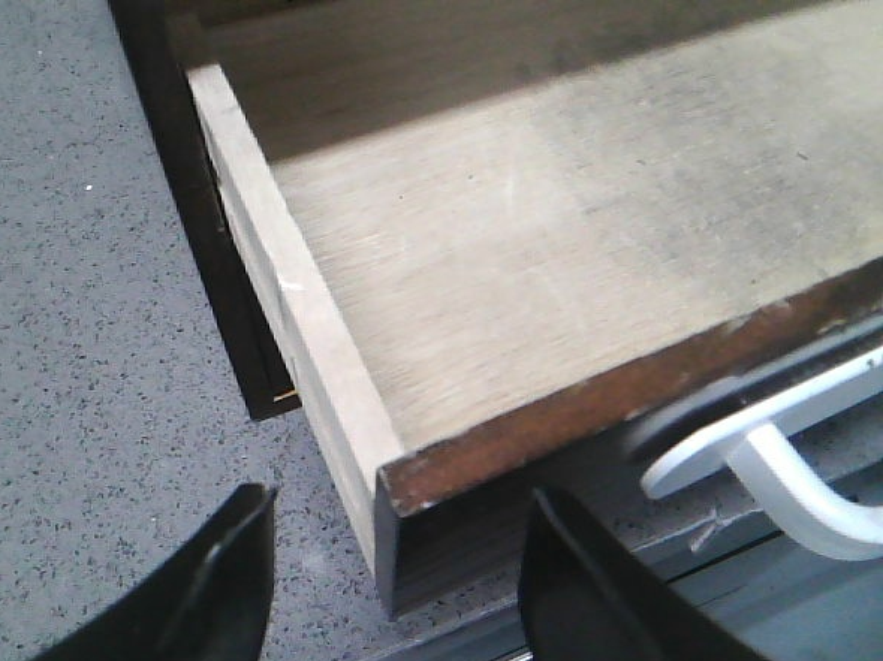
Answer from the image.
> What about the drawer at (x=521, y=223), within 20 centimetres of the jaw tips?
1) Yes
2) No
1
